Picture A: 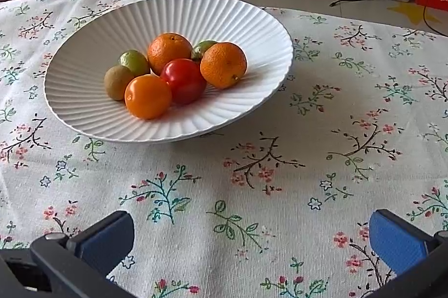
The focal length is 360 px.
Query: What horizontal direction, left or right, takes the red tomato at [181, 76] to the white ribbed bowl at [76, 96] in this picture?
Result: Left.
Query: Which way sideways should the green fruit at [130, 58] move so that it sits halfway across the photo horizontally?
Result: Right.
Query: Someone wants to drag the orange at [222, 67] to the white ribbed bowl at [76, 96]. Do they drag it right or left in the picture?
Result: Left.
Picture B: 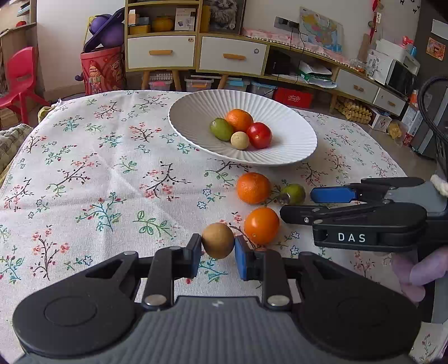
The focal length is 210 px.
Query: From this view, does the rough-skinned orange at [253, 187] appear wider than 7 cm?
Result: Nope.
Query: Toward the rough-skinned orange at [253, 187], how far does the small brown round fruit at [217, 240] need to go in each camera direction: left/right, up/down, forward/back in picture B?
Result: Right by 3.6 cm / up by 3.9 cm / forward by 6.1 cm.
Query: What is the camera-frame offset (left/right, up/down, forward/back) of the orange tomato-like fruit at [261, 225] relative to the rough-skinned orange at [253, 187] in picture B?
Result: Right by 0.2 cm / down by 3.4 cm / back by 2.8 cm.
